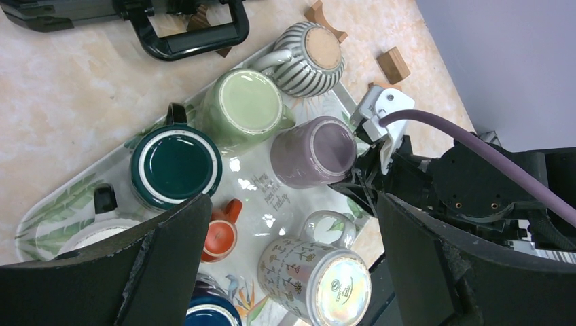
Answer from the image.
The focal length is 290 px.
Query: If paint floods the photo upward from the bottom, does the blue mug at (210, 312) stay clear of it longer than the dark green mug at (174, 159)?
Result: No.
Query: Working up from the photo's lower edge, would the blue mug at (210, 312) be met later than the dark green mug at (174, 159)?
Result: No.
Query: Is the purple mug at (312, 153)'s pixel column index in the image higher than the dark green mug at (174, 159)'s?
Result: Yes.
Query: Which way, left or right in the image, would the purple mug at (312, 153) be shoved if the blue mug at (210, 312) were pushed straight into it?
Result: Right.
